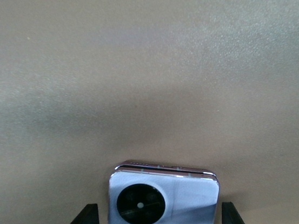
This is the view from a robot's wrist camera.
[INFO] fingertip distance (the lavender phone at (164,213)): 2.4 cm
